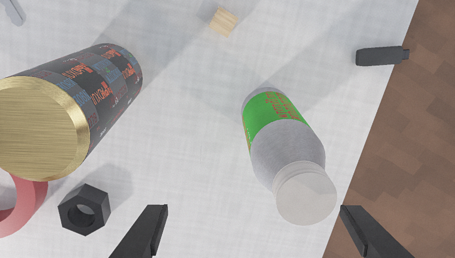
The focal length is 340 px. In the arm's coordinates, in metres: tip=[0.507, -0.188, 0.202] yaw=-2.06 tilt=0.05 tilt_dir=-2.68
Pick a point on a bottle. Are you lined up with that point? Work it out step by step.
Bottle: at (287, 157)
Going straight down, the gripper lands at: (235, 111)
Gap right in the image: about 0.020 m
Gap up in the image: about 0.013 m (measured parallel to the ground, though from here the point appears below the landing spot)
Image right, in the arm's axes = (cos(yaw), sin(yaw)) = (cos(-2.06), sin(-2.06)) = (-0.470, -0.883)
Image up, in the arm's axes = (-sin(yaw), cos(yaw)) = (0.883, -0.470)
Move = gap right * image right + gap up * image up = 0.020 * (-0.470, -0.883) + 0.013 * (0.883, -0.470) = (0.002, -0.024) m
Goal = tip + move = (0.507, -0.188) + (0.002, -0.024) = (0.509, -0.212) m
Distance to move = sqrt(0.002^2 + (-0.024)^2) = 0.024 m
Lined up (within 0.02 m)? 0.024 >= 0.02, so no
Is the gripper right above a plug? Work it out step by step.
Plug: at (381, 56)
Going straight down, the gripper lands at: (235, 111)
Gap right in the image: about 0.117 m
Gap up in the image: about 0.048 m
Image right, in the arm's axes = (cos(yaw), sin(yaw)) = (cos(-2.06), sin(-2.06)) = (-0.470, -0.883)
Image up, in the arm's axes = (-sin(yaw), cos(yaw)) = (0.883, -0.470)
Move = gap right * image right + gap up * image up = 0.117 * (-0.470, -0.883) + 0.048 * (0.883, -0.470) = (-0.013, -0.126) m
Goal = tip + move = (0.507, -0.188) + (-0.013, -0.126) = (0.494, -0.314) m
Distance to move = sqrt((-0.013)^2 + (-0.126)^2) = 0.127 m
Lined up (within 0.02 m)? 0.127 >= 0.02, so no
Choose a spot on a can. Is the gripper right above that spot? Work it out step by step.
Can: at (64, 110)
Going straight down, the gripper lands at: (235, 111)
Gap right in the image: about -0.085 m
Gap up in the image: about 0.044 m
Image right, in the arm's axes = (cos(yaw), sin(yaw)) = (cos(-2.06), sin(-2.06)) = (-0.470, -0.883)
Image up, in the arm's axes = (-sin(yaw), cos(yaw)) = (0.883, -0.470)
Move = gap right * image right + gap up * image up = -0.085 * (-0.470, -0.883) + 0.044 * (0.883, -0.470) = (0.079, 0.054) m
Goal = tip + move = (0.507, -0.188) + (0.079, 0.054) = (0.586, -0.134) m
Distance to move = sqrt(0.079^2 + 0.054^2) = 0.096 m
Lined up (within 0.02 m)? 0.096 >= 0.02, so no
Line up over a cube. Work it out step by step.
Cube: at (223, 22)
Going straight down, the gripper lands at: (235, 111)
Gap right in the image: about -0.011 m
Gap up in the image: about 0.076 m
Image right, in the arm's axes = (cos(yaw), sin(yaw)) = (cos(-2.06), sin(-2.06)) = (-0.470, -0.883)
Image up, in the arm's axes = (-sin(yaw), cos(yaw)) = (0.883, -0.470)
Move = gap right * image right + gap up * image up = -0.011 * (-0.470, -0.883) + 0.076 * (0.883, -0.470) = (0.072, -0.026) m
Goal = tip + move = (0.507, -0.188) + (0.072, -0.026) = (0.579, -0.214) m
Distance to move = sqrt(0.072^2 + (-0.026)^2) = 0.077 m
Lined up before the move (within 0.02 m)? 0.077 >= 0.02, so no
